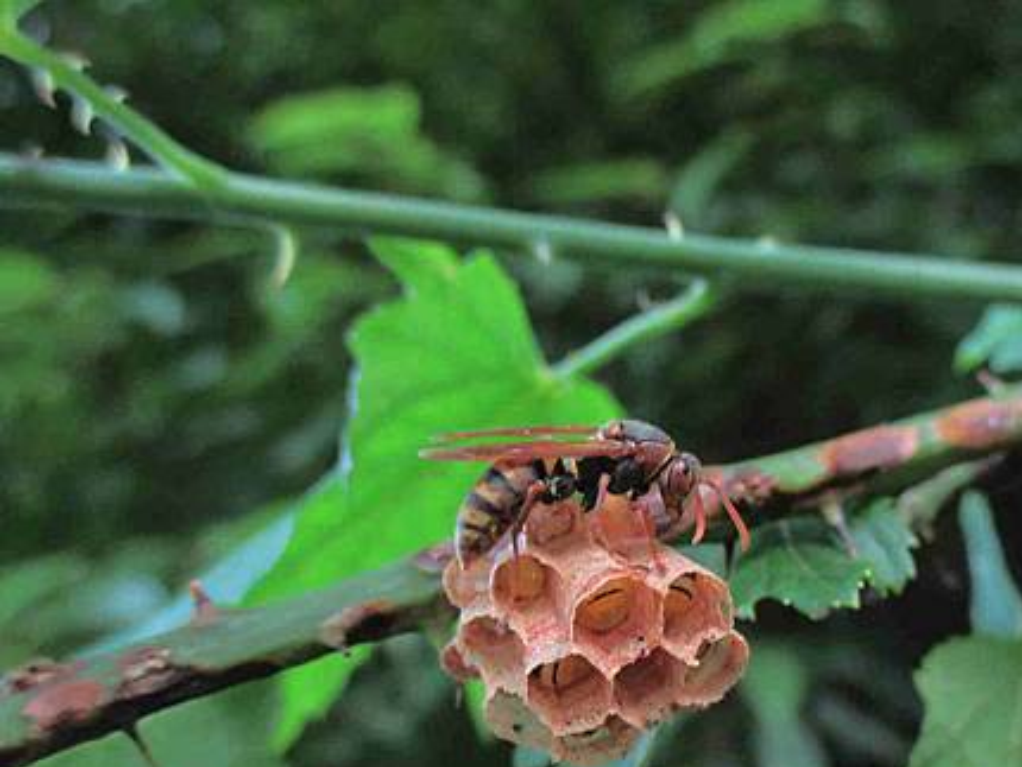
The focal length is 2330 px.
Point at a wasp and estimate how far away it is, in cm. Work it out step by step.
Location: (576, 478)
Opposite edges: (426, 459), (716, 480)
Apparent size = √((716 - 426)² + (480 - 459)²) = 291 px
Real size ≈ 1.7 cm
Depth = focal length × real size / apparent size = 2330 × 1.7 / 291 = 13.6 cm
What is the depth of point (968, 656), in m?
0.180
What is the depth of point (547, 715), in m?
0.134
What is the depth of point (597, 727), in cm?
13.5
